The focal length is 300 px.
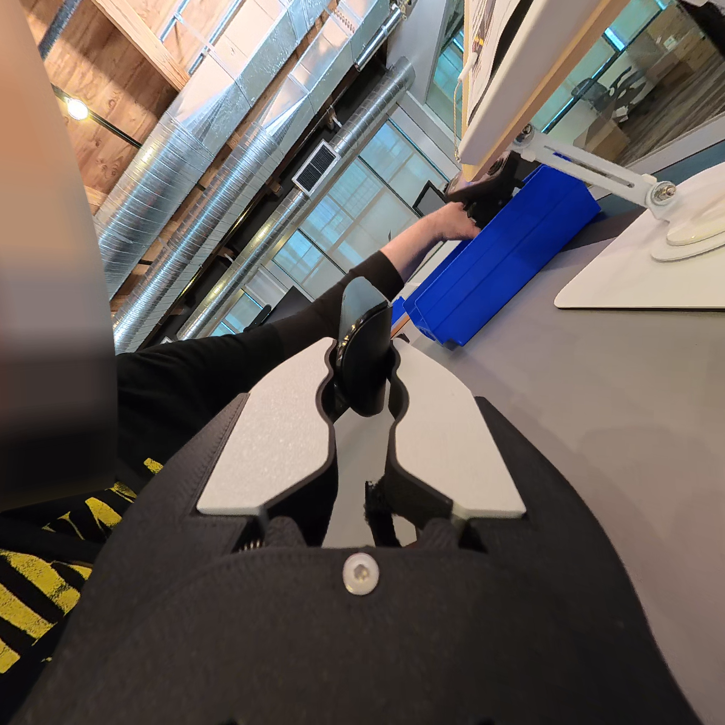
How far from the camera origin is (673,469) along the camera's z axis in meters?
0.13

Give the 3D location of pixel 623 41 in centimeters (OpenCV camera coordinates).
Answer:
(346.1, -424.5, 402.6)

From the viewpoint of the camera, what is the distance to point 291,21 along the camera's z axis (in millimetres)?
2301

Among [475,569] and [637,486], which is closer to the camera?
[475,569]

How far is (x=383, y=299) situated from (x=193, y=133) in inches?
124.35

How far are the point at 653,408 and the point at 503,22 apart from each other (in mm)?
263

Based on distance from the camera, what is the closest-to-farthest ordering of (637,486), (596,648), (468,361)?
(596,648), (637,486), (468,361)

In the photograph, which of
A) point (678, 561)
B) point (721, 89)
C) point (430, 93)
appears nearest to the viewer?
point (678, 561)

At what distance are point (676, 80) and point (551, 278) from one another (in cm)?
579.2

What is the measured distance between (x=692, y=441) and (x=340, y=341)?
155 mm

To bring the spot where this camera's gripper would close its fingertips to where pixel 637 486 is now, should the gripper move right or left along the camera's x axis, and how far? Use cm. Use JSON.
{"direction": "right", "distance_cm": 12.1}

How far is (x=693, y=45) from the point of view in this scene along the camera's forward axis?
3.48 m

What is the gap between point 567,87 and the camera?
431.2 centimetres

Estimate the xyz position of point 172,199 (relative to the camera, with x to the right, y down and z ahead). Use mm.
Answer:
(-1662, -1424, 2665)

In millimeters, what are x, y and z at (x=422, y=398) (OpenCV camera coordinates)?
(18, 11, 93)

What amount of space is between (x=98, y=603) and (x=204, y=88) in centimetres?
329.0

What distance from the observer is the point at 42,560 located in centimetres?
22.8

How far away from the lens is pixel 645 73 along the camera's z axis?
3888mm

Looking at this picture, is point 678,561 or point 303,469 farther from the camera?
point 678,561

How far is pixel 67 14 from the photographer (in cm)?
151.1

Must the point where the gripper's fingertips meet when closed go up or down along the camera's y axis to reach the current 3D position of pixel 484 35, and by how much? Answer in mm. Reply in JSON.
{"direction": "up", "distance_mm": 278}

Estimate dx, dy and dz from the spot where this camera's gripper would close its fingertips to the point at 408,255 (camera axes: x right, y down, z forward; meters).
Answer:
(0.079, -0.176, 0.378)

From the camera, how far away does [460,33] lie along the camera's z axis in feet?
13.95

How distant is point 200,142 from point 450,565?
327.6 centimetres

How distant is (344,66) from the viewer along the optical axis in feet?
9.98

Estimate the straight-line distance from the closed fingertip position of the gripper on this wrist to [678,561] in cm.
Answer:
14.0

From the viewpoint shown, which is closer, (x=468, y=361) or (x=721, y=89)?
(x=468, y=361)
